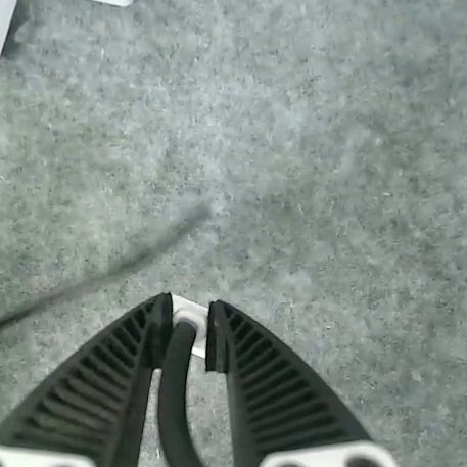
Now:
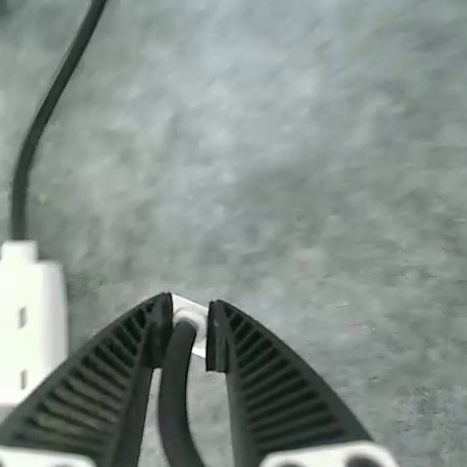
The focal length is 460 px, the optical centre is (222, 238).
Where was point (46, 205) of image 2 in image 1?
[46, 235]
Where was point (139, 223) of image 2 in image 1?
[134, 250]
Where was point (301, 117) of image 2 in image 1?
[288, 149]
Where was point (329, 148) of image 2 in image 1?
[314, 179]
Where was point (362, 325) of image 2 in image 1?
[348, 346]
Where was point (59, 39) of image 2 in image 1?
[60, 78]
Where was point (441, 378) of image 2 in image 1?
[425, 397]
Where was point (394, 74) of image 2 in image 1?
[374, 109]
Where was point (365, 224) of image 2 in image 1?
[349, 250]
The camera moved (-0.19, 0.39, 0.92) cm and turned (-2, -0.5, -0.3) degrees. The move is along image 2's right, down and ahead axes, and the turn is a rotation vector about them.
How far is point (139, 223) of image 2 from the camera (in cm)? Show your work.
In image 1: (134, 250)
Lens distortion: small
Without the rotation = (134, 250) rotated by (2, 0.5, 0.3) degrees = (138, 233)
Disparity in y = 233 − 223 = 10 px
Pixels from centre = 233 − 238 = -5 px
Depth = (focal length × move down − pixels from centre × move ahead) ÷ disparity = (460 × 0.39 − (-5) × 0.92) ÷ 10 = (179.4 − (-4.6)) ÷ 10 = 184 ÷ 10 = 18.4 cm
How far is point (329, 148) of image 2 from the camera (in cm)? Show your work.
In image 1: (314, 179)
Lens distortion: small
Without the rotation = (314, 179) rotated by (2, 0.5, 0.3) degrees = (319, 163)
Disparity in y = 163 − 148 = 15 px
Pixels from centre = 163 − 238 = -75 px
Depth = (focal length × move down − pixels from centre × move ahead) ÷ disparity = (460 × 0.39 − (-75) × 0.92) ÷ 15 = (179.4 − (-69)) ÷ 15 = 248.4 ÷ 15 = 16.6 cm
